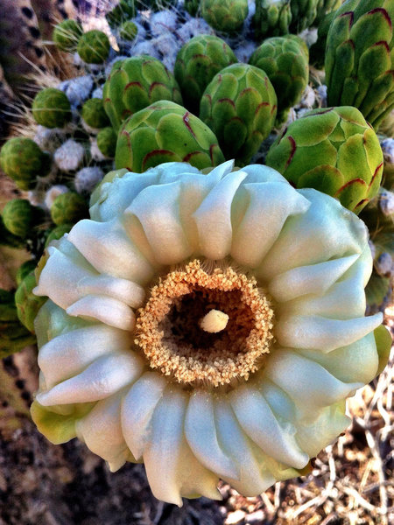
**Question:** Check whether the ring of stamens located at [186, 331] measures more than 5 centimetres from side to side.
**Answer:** no

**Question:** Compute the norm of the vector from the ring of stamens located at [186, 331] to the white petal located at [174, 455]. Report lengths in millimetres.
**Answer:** 41

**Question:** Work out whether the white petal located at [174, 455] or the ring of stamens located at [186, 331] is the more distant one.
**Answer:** ring of stamens

